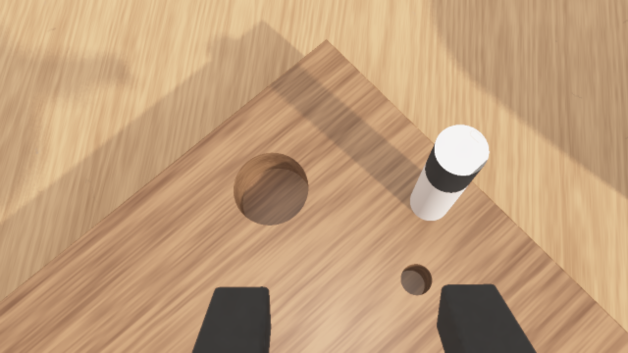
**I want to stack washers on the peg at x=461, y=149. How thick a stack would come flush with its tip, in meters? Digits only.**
0.051

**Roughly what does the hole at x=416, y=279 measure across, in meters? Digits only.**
0.010

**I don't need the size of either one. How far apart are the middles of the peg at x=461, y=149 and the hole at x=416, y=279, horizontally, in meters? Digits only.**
0.026

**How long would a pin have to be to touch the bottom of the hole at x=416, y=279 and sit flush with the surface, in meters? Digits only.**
0.017

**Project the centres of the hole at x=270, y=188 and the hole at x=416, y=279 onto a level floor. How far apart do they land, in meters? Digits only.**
0.057

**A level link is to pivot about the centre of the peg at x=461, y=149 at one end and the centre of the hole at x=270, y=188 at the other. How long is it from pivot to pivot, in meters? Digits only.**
0.054

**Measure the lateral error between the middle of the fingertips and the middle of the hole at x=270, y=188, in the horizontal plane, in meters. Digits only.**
0.052

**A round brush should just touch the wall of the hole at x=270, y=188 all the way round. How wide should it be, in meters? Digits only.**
0.026

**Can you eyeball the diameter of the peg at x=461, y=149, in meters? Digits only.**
0.013

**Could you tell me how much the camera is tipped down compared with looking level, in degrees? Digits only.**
73

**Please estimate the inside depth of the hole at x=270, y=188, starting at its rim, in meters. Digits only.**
0.018

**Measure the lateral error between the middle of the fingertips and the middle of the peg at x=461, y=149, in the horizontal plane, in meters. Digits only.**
0.048

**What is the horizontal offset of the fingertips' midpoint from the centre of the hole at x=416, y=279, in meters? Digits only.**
0.025

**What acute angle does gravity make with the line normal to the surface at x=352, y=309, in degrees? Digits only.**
0

